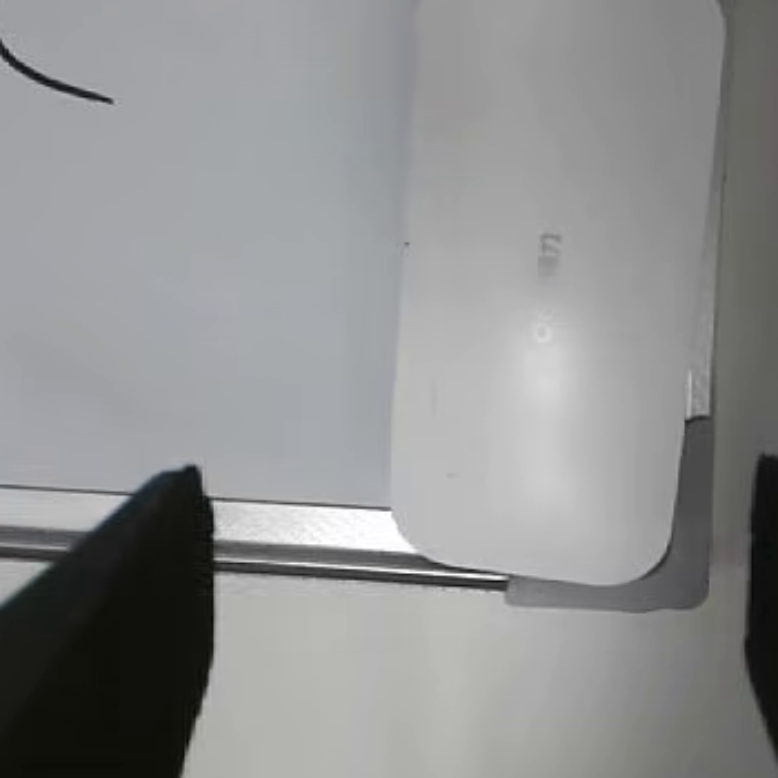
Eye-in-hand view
Input: I want to know the distance between the gripper fingertips and the eraser at <552, 261>. Use cm.
Output: About 11.9 centimetres.
